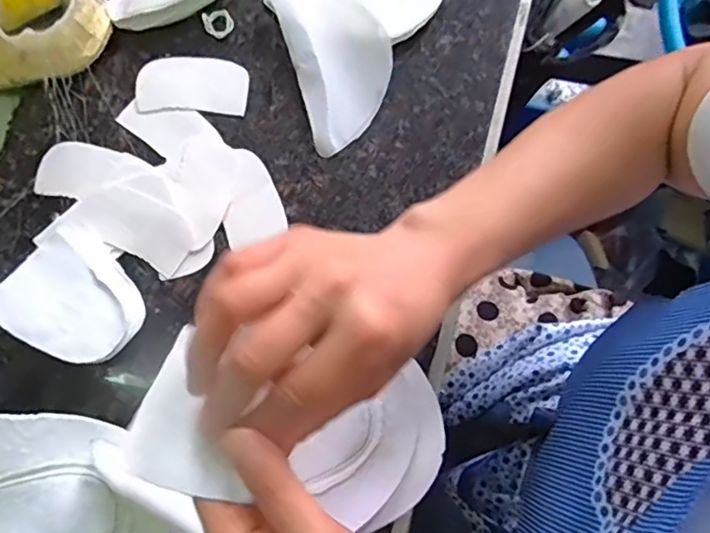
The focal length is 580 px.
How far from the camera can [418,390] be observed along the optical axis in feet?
1.296

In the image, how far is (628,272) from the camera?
87.4 centimetres

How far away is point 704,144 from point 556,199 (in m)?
0.077

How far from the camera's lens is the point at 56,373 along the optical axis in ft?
1.326

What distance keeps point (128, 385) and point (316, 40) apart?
29.2cm

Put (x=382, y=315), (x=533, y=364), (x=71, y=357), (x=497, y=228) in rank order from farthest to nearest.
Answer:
(x=533, y=364) > (x=71, y=357) > (x=497, y=228) > (x=382, y=315)

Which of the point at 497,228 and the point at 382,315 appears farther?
the point at 497,228

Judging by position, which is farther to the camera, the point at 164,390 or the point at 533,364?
the point at 533,364

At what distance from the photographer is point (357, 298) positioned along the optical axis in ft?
0.798

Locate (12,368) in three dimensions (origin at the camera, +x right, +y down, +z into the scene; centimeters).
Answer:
(-24.3, 7.3, 40.5)

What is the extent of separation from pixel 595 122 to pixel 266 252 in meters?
0.215

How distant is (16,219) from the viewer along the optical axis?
430 mm

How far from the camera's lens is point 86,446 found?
36.0 cm

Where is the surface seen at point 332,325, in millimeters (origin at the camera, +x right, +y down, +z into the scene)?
(-9, 24, 238)

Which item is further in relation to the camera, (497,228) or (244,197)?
(244,197)

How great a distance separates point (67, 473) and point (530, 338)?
384 millimetres

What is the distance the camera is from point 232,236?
429mm

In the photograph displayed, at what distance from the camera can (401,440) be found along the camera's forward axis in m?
0.385

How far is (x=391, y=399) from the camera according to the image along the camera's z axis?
1.286 feet

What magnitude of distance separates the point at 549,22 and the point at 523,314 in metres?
0.262

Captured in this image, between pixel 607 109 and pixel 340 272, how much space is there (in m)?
0.205

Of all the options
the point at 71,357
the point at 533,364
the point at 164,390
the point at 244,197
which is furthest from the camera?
the point at 533,364

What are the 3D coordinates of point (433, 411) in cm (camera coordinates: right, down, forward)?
(5.3, 9.8, 39.2)
